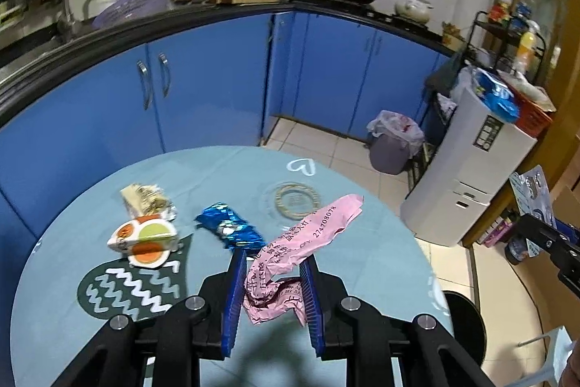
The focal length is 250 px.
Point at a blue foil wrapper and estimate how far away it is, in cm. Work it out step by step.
Location: (231, 226)
Edge pixels: (222, 241), (241, 217)
Size in the image = √((241 − 222)² + (241 − 217)²) = 31 px
Real size ≈ 3.4 cm
Distance from the camera = focal length × real size ÷ size in the image = 250 × 3.4 ÷ 31 = 27.4 cm
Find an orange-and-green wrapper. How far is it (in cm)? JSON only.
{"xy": [145, 239], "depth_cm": 23.5}
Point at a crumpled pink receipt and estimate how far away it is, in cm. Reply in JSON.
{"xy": [302, 245], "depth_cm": 11.5}
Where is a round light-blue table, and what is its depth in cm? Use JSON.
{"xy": [376, 253], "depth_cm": 28.6}
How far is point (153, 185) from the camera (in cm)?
31.5
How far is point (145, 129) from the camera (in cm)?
49.5
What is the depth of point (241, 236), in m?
0.264
